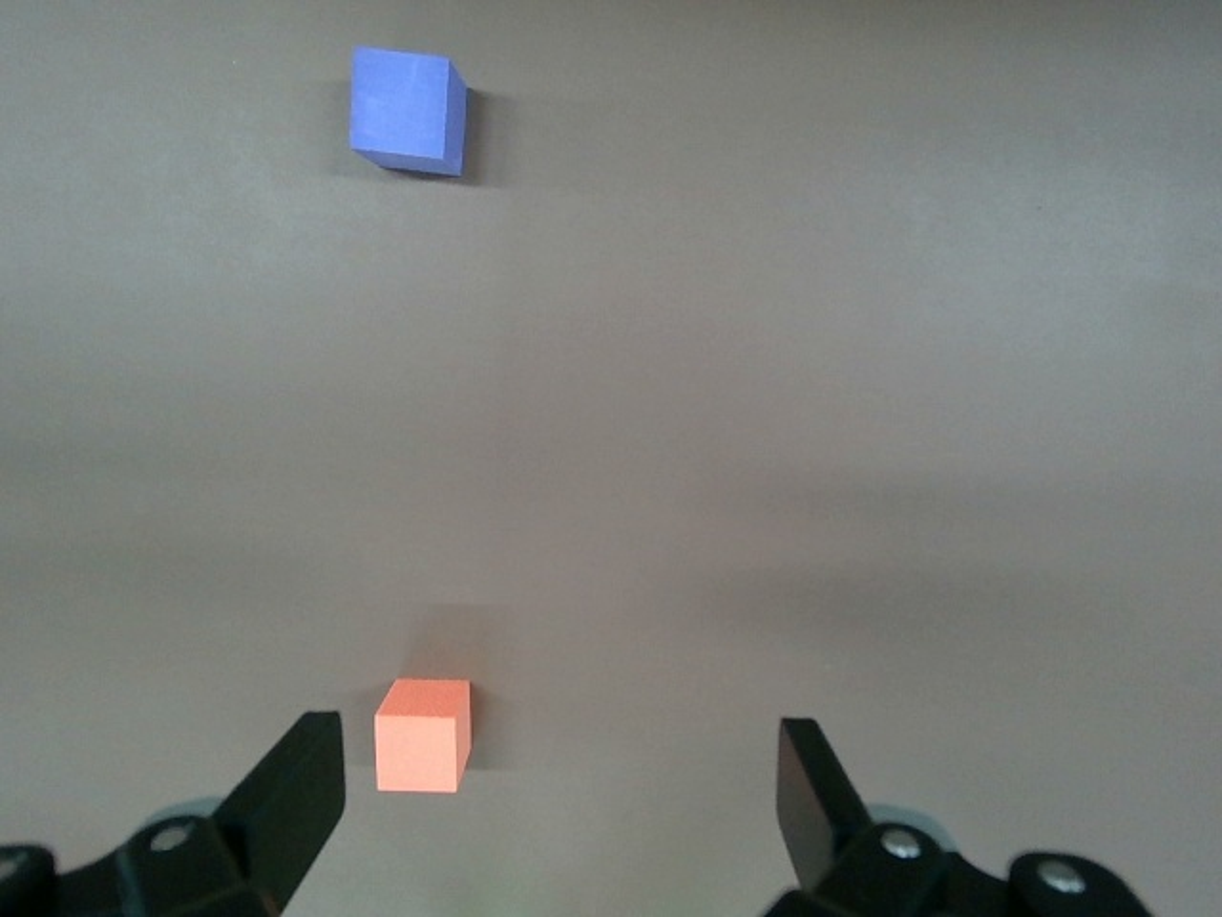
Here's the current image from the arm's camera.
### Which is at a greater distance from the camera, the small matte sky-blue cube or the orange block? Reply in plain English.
The orange block, it's more distant.

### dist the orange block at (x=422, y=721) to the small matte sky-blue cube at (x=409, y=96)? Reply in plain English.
It's about 428 millimetres.

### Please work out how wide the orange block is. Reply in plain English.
Just about 71 millimetres.

